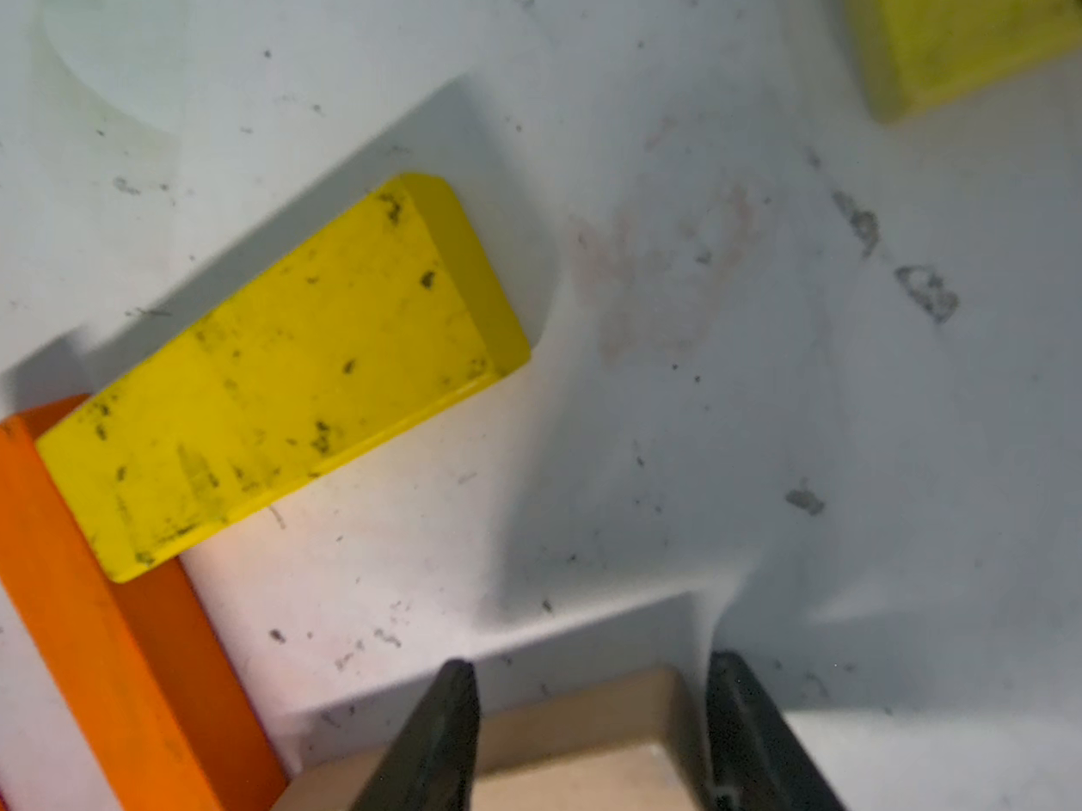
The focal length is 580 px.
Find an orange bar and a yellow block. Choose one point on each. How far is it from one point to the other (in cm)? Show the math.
Orange bar: at (152, 691), depth ≈ 11.2 cm
Yellow block: at (376, 326), depth ≈ 8.2 cm
Offset in the image plane ≈ 8.4 cm
Depth offset = 11.2 - 8.2 = 3.0 cm
Distance = √(offset in the image plane² + depth offset²) = √(8.4² + 3.0²) = 8.9 cm
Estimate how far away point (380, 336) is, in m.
0.082
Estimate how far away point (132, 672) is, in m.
0.113
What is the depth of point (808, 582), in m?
0.089
